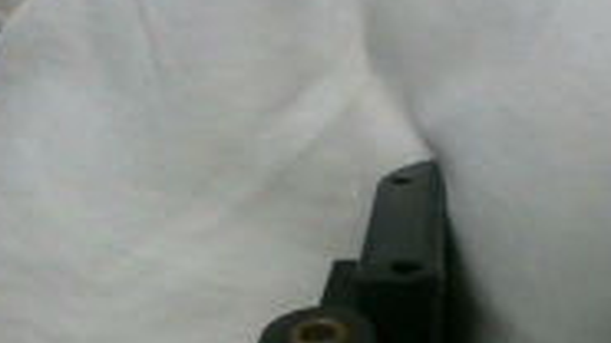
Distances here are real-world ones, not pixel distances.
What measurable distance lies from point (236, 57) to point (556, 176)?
6.2 centimetres

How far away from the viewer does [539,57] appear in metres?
0.08

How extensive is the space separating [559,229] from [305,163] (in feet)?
0.16

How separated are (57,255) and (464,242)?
2.84 inches

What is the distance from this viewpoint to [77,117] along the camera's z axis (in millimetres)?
152

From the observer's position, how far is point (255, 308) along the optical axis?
113mm

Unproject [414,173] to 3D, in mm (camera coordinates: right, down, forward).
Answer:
(15, 0, 95)

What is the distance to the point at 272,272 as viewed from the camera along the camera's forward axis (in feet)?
0.38

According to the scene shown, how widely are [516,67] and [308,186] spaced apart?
0.04 m

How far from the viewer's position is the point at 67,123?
5.97 inches

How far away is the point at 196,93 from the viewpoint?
0.13 meters

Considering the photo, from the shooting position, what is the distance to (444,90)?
0.09m

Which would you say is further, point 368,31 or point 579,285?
point 368,31

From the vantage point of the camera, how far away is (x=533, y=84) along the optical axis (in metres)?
0.08

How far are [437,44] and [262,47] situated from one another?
35 mm

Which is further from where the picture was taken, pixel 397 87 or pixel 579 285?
pixel 397 87

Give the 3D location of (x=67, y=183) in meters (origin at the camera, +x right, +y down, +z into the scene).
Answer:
(-0.044, 0.002, 0.146)

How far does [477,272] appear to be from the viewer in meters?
0.09

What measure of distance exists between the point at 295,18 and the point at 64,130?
0.06 metres

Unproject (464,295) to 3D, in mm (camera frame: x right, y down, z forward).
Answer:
(20, 15, 86)
